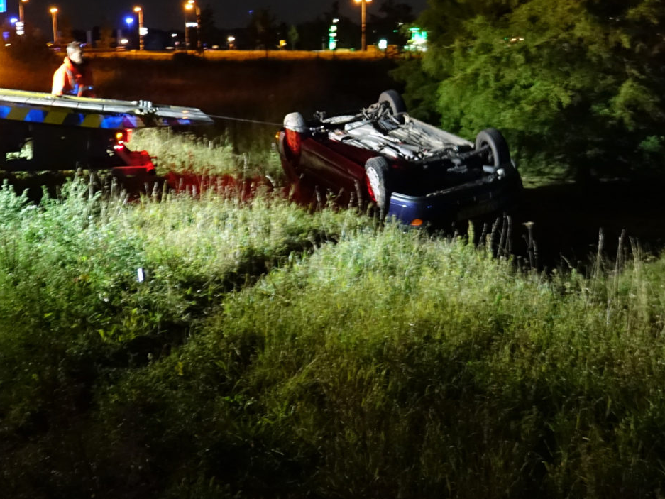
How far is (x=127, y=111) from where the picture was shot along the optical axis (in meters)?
9.39

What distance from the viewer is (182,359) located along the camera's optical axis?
553cm

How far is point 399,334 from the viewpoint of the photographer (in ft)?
19.6

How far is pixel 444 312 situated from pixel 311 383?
61.1 inches

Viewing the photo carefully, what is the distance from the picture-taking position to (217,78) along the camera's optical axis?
130 ft

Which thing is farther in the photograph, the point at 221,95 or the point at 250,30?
the point at 250,30

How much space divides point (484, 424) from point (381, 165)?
211 inches

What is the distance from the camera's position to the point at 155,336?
19.8 feet

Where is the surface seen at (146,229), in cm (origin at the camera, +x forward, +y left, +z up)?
(839, 175, 19)

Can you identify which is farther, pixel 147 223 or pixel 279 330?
pixel 147 223

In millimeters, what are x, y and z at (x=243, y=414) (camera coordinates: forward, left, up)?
(4958, 487, -898)

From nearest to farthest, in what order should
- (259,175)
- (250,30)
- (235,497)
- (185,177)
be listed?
(235,497)
(185,177)
(259,175)
(250,30)

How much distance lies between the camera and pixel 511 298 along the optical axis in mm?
7021

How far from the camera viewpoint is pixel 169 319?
20.7ft

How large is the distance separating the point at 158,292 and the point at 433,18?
35.7 ft

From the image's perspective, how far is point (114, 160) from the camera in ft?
37.0

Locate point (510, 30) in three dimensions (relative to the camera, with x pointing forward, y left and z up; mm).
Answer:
(14274, -2857, 3511)

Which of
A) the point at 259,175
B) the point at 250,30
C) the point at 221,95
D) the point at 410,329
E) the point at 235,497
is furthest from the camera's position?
the point at 250,30

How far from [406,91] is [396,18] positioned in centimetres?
5322

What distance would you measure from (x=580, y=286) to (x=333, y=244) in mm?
2354

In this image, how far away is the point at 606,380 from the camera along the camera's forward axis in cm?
539

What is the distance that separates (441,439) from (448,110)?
11.5 metres

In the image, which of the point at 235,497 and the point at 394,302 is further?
the point at 394,302
